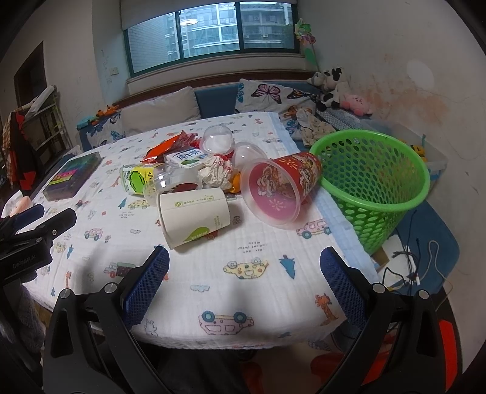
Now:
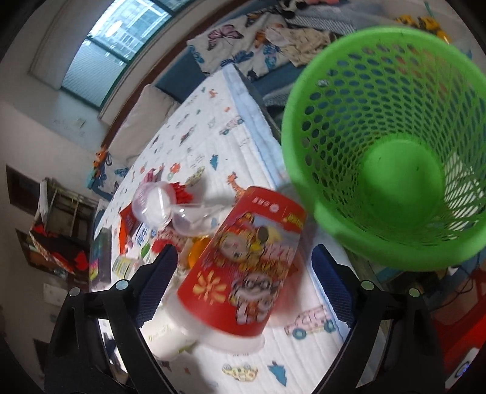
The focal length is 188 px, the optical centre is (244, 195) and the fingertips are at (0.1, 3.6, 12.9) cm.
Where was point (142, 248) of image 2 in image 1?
[185, 160]
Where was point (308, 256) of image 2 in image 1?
[314, 197]
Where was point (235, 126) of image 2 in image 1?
[275, 142]
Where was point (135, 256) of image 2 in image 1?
[177, 162]
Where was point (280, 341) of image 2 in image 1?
[292, 238]
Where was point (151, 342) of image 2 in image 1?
[175, 209]
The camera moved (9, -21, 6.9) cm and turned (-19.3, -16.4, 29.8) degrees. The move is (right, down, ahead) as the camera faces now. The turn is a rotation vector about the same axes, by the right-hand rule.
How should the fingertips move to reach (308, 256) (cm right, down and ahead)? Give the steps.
Same point in image 1: (314, 197)
Lens distortion: small
With the camera's turn undone = (314, 197) rotated by (19.3, 16.4, -29.8) degrees = (364, 66)
Parallax in y = 66 − 256 = -190 px
Pixels from centre = 66 − 195 = -129 px
Depth = (focal length × move down − pixels from centre × move ahead) ÷ parallax = (188 × (-21) − (-129) × 6.9) ÷ (-190) = (-3948 − (-890.1)) ÷ (-190) = -3057.9 ÷ (-190) = 16.1 cm
Right of the camera ≈ 5.9 cm
Down from the camera ≈ 5.6 cm
From the fingertips = (right, down, depth) − fingertips = (5.9, 5.6, 16.1) − (0.1, 3.6, 12.9) = (5.8, 2.0, 3.2) cm
Between the fingers? no
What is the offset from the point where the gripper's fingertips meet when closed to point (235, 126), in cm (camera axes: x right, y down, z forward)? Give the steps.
Same point in image 1: (275, 142)
Lens distortion: small
With the camera's turn undone = (275, 142) rotated by (19.3, 16.4, -29.8) degrees = (285, 30)
Parallax in y = 30 − 126 = -96 px
Pixels from centre = 30 − 195 = -165 px
Depth = (focal length × move down − pixels from centre × move ahead) ÷ parallax = (188 × (-21) − (-165) × 6.9) ÷ (-96) = (-3948 − (-1138.5)) ÷ (-96) = -2809.5 ÷ (-96) = 29.3 cm
Right of the camera ≈ -1.5 cm
Down from the camera ≈ -11.3 cm
From the fingertips = (right, down, depth) − fingertips = (-1.5, -11.3, 29.3) − (0.1, 3.6, 12.9) = (-1.6, -14.9, 16.4) cm
Between the fingers? no
